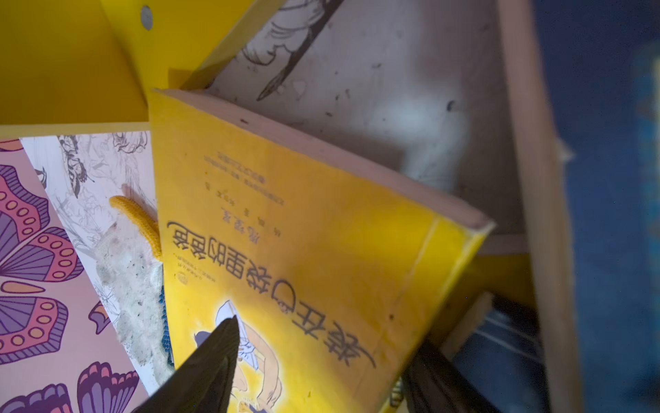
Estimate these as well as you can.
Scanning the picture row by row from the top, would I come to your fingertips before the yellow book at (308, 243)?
nope
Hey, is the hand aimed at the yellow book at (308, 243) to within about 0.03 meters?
nope
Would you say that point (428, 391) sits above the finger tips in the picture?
nope
